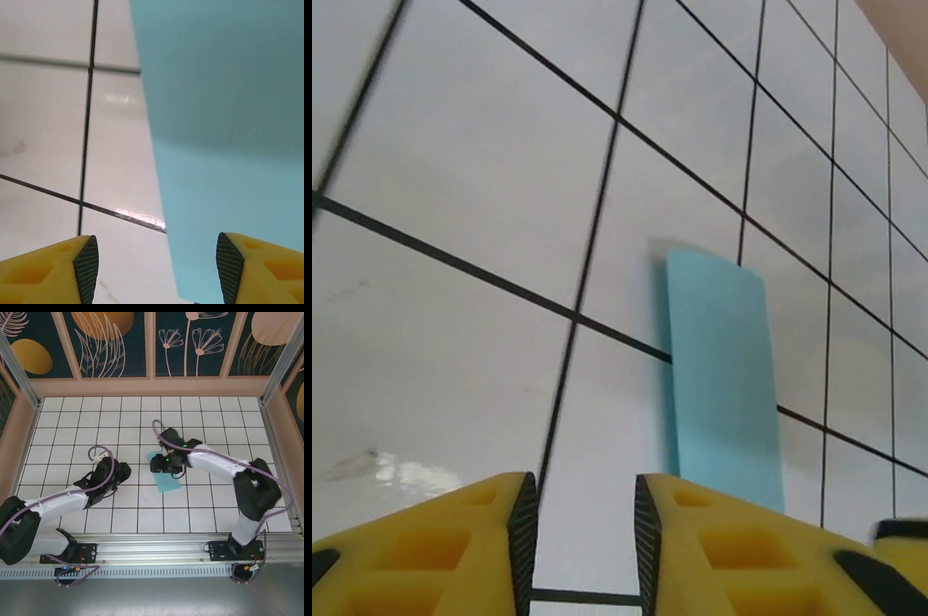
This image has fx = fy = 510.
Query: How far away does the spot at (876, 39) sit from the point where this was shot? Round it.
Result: Approximately 20 inches.
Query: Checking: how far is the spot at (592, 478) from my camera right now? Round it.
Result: Approximately 8 inches.
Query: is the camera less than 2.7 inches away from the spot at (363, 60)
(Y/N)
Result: N.
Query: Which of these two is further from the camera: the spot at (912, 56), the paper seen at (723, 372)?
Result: The spot at (912, 56).
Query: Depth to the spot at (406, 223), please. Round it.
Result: Approximately 6 inches.
